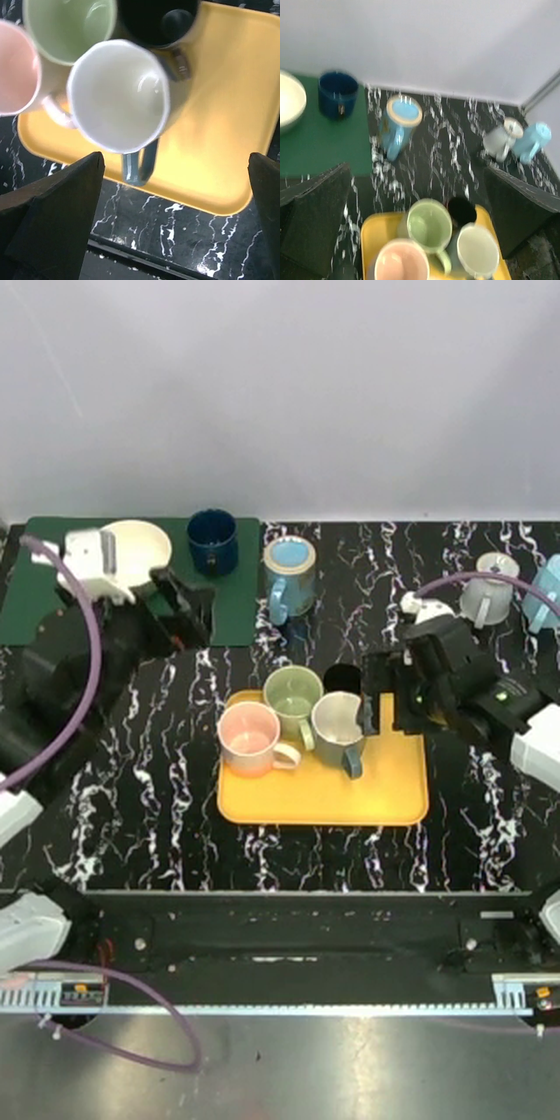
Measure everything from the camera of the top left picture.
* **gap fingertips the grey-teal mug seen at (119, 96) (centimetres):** 9.3
